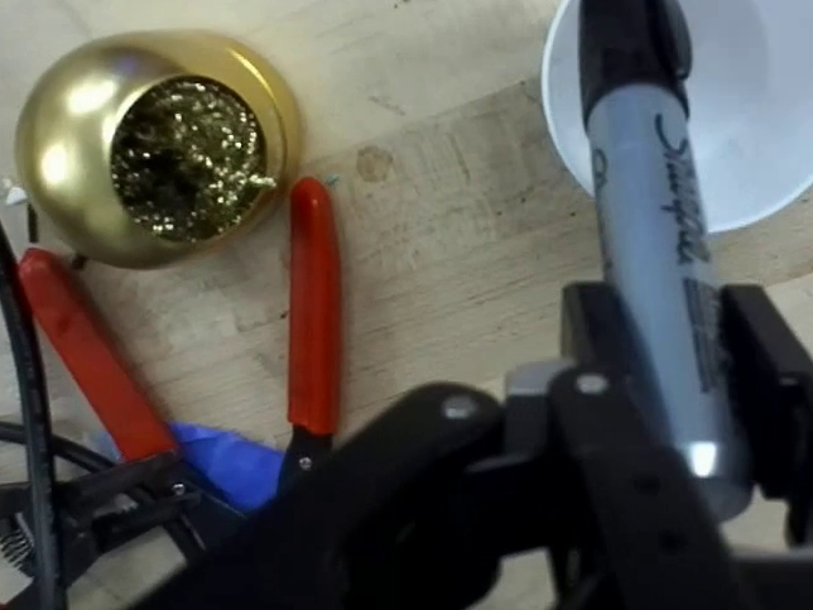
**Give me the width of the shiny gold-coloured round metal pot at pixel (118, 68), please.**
0.081 m or so.

